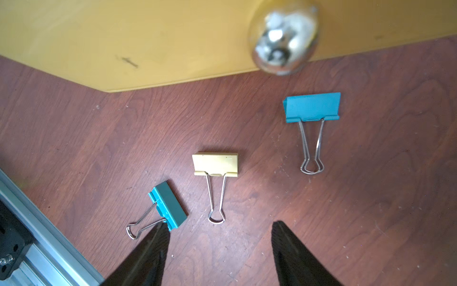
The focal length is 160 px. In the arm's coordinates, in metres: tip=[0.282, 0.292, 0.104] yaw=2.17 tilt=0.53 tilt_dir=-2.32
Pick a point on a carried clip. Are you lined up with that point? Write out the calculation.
Carried clip: pixel (170, 211)
Going straight down, the gripper lands at: (233, 190)
Error right in the image ≈ -0.070 m
Error up in the image ≈ -0.020 m
Image right, in the arm's axes = (cos(yaw), sin(yaw)) = (cos(2.17), sin(2.17)) = (-0.564, 0.826)
Image up, in the arm's axes = (-sin(yaw), cos(yaw)) = (-0.826, -0.564)
Move = error right × image right + error up × image up = -0.070 × (-0.564, 0.826) + (-0.020) × (-0.826, -0.564) = (0.056, -0.047) m
New position = tip + move = (0.282, 0.292) + (0.056, -0.047) = (0.338, 0.245) m
Length of the move = √(0.056² + (-0.047)²) = 0.073 m
Lined up (within 0.02 m)? 0.073 ≥ 0.02, so no
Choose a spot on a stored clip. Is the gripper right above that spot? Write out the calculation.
Stored clip: pixel (315, 107)
Going straight down, the gripper lands at: (233, 190)
Error right in the image ≈ 0.087 m
Error up in the image ≈ 0.086 m
Image right, in the arm's axes = (cos(yaw), sin(yaw)) = (cos(2.17), sin(2.17)) = (-0.564, 0.826)
Image up, in the arm's axes = (-sin(yaw), cos(yaw)) = (-0.826, -0.564)
Move = error right × image right + error up × image up = 0.087 × (-0.564, 0.826) + 0.086 × (-0.826, -0.564) = (-0.120, 0.023) m
New position = tip + move = (0.282, 0.292) + (-0.120, 0.023) = (0.162, 0.315) m
Length of the move = √((-0.120)² + 0.023²) = 0.122 m
Lined up (within 0.02 m)? 0.122 ≥ 0.02, so no
